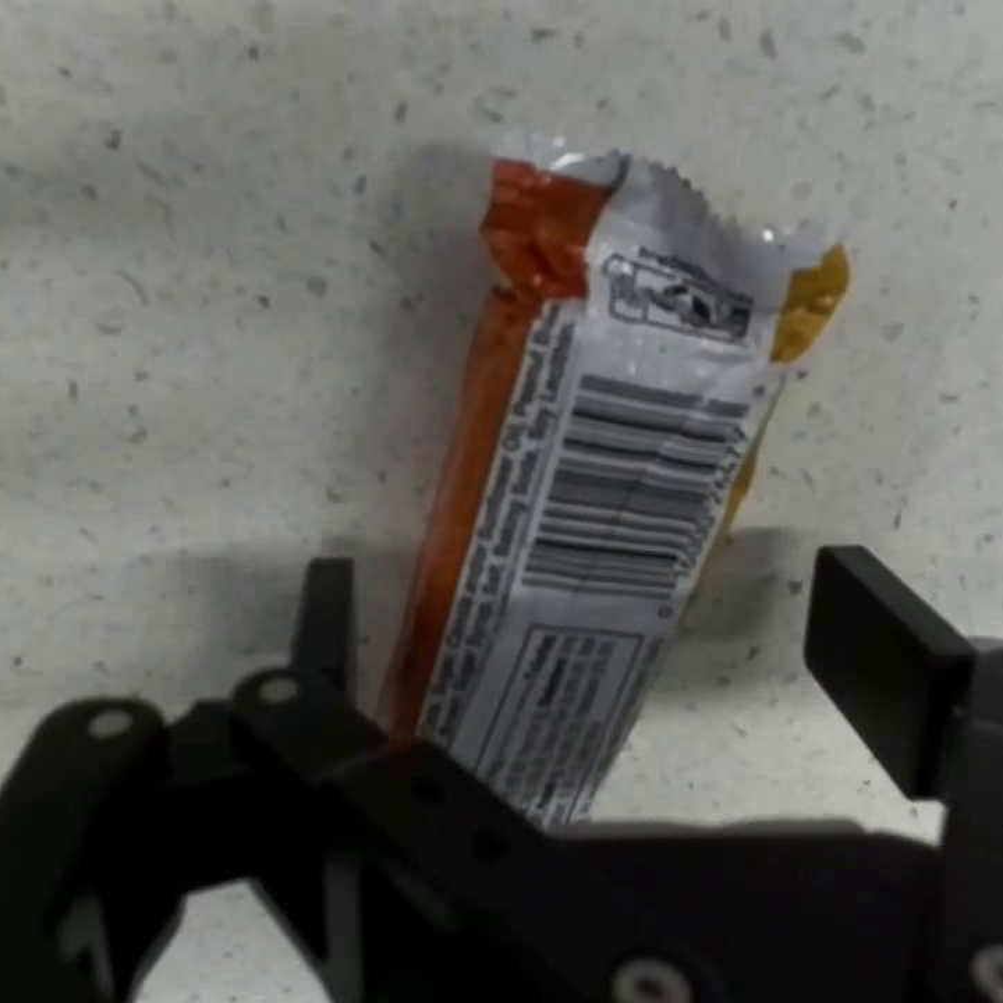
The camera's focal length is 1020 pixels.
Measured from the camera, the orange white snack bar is 0.13 meters away.
